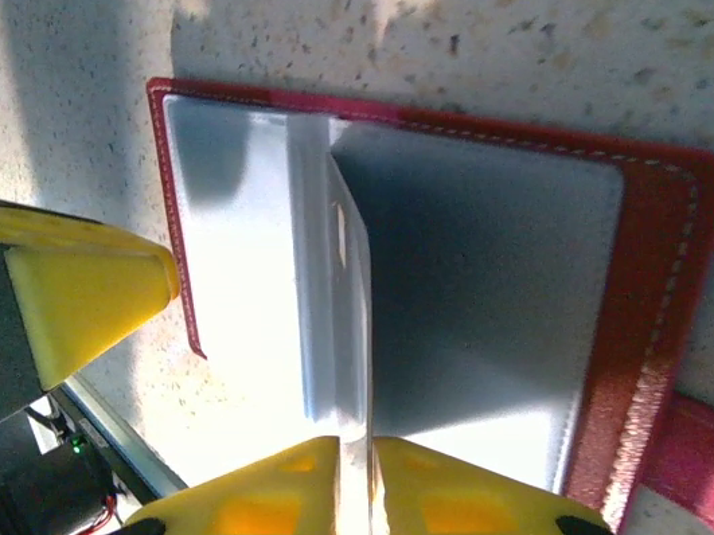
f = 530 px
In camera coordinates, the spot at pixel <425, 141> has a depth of 10 centimetres.
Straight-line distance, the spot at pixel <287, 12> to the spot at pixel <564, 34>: 7 centimetres.
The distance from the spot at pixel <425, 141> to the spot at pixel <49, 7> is 20 centimetres.
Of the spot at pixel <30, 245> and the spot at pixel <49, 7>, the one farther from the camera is the spot at pixel <49, 7>.
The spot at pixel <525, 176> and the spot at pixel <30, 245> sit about 11 centimetres from each other.
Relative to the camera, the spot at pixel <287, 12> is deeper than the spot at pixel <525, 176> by 3 centimetres.
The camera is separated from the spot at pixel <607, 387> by 9 centimetres.
